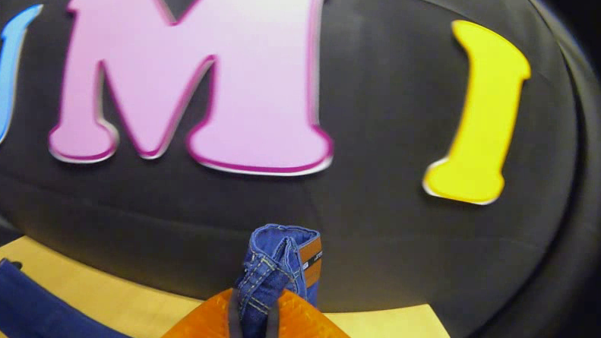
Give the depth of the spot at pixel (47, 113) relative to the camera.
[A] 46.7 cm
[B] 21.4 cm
B
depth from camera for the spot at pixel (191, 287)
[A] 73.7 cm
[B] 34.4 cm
B
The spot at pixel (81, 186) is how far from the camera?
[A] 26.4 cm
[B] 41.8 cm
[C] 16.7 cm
A
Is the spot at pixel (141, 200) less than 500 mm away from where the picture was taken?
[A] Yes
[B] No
A
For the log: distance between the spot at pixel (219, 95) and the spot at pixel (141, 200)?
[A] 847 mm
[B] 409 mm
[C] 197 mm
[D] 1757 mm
C
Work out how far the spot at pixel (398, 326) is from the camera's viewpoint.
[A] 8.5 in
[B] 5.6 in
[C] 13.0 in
C
